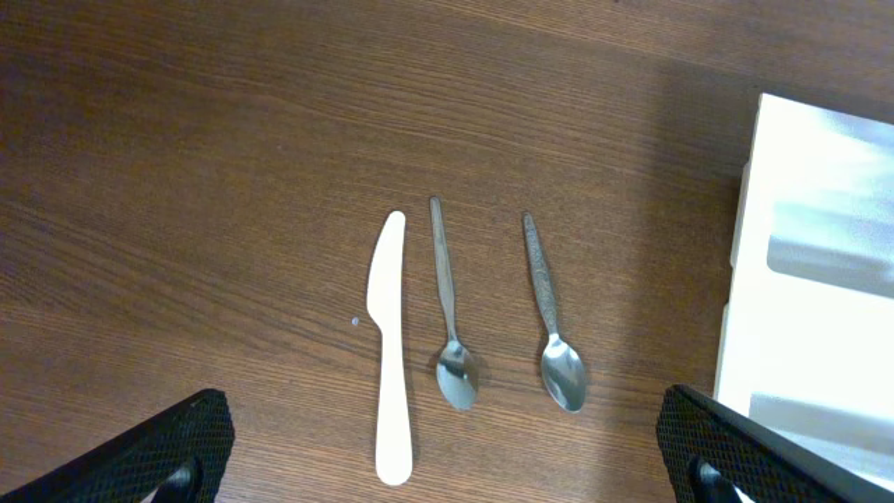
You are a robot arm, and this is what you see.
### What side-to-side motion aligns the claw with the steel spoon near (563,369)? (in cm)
From here, 7.6 cm to the right.

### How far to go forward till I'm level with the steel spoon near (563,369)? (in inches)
Something like 6.4 in.

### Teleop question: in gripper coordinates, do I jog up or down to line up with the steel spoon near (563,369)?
In gripper coordinates, the vertical direction toward the steel spoon near (563,369) is down.

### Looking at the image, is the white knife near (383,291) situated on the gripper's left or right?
Going by the photo, left.

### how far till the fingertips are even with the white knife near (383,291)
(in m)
The white knife near (383,291): 0.191 m.

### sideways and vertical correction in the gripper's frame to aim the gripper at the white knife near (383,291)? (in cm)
Shift 4.3 cm to the left and 8.5 cm down.

